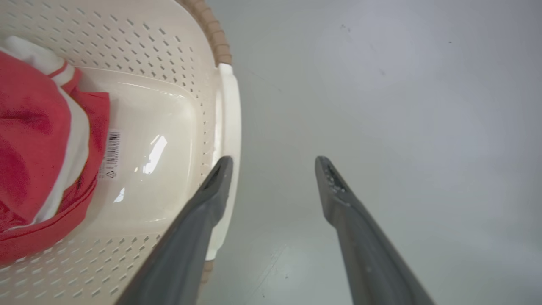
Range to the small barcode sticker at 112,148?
The depth is 24 centimeters.
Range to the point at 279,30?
The depth is 31 centimeters.
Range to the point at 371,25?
The depth is 34 centimeters.
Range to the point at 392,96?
The depth is 34 centimeters.
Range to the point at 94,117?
The depth is 20 centimeters.
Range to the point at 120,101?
The depth is 24 centimeters.
